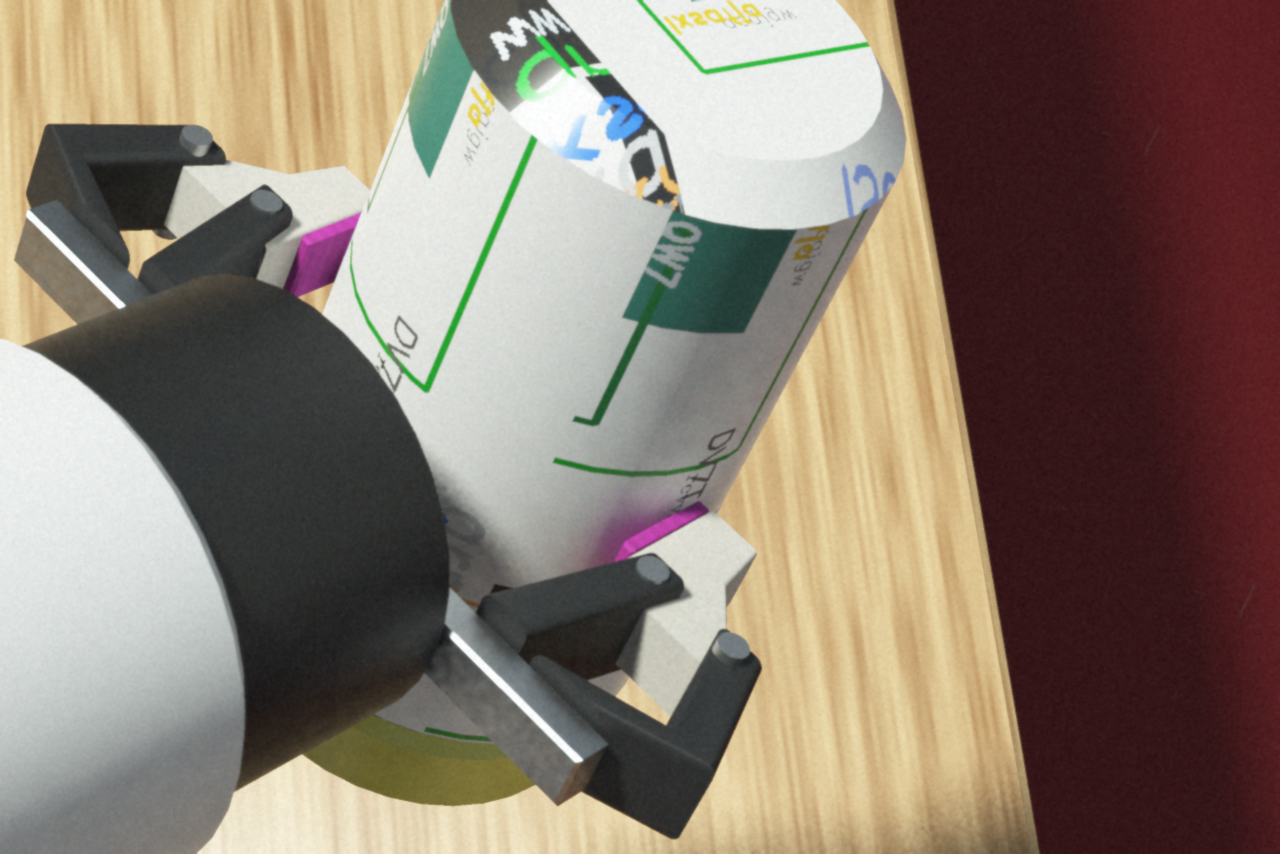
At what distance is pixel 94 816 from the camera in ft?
1.071

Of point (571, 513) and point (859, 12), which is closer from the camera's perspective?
point (571, 513)

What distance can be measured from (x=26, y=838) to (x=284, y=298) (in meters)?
0.082

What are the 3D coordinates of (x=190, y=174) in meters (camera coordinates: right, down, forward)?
(-0.063, -0.036, 0.420)

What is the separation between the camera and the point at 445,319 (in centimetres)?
38.6

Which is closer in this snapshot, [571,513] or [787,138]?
[787,138]

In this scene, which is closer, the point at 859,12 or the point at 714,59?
the point at 714,59

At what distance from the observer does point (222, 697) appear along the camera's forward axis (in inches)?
13.28

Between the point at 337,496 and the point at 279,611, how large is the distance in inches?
0.64

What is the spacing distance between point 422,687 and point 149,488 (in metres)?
0.096

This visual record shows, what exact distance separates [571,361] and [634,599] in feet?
0.106

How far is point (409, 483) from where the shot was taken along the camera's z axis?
36.4 centimetres

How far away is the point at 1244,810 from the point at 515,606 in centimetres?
96.0

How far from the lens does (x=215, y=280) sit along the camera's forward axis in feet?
1.238

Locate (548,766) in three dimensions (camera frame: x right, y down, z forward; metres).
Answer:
(-0.011, 0.042, 0.372)

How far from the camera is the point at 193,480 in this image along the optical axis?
344mm

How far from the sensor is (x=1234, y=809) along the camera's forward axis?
4.219 ft

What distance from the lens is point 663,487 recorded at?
401 millimetres

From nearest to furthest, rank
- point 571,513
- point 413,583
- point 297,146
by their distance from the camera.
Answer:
point 413,583 → point 571,513 → point 297,146

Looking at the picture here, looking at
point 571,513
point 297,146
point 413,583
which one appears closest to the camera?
point 413,583

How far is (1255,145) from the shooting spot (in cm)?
141.8

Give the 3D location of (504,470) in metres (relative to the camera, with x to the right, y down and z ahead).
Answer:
(-0.018, 0.006, 0.394)

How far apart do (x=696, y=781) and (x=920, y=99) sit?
3.567 ft
